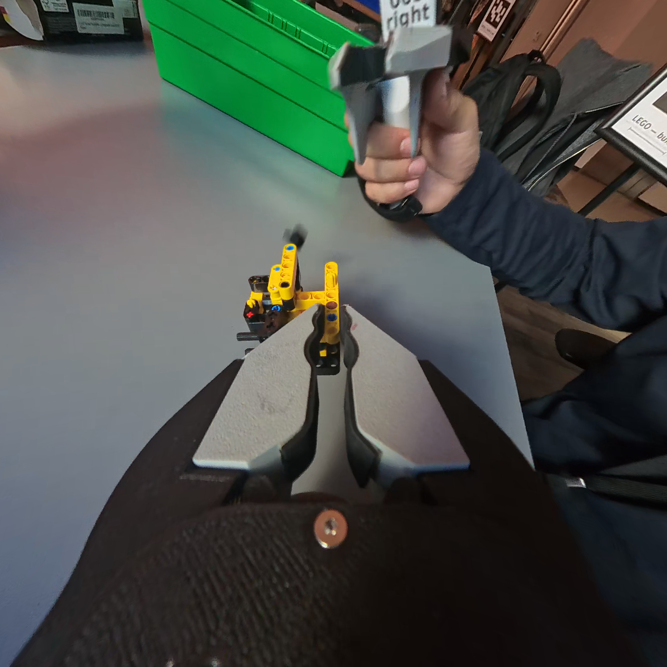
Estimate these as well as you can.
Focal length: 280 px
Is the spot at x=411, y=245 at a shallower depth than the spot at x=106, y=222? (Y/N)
N
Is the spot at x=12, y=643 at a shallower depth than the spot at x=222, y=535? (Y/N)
N
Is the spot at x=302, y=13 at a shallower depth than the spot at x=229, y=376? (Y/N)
N
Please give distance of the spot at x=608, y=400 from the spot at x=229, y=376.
Best guess: 36.9 centimeters.
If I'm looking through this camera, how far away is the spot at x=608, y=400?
Looks like 28.2 centimeters.
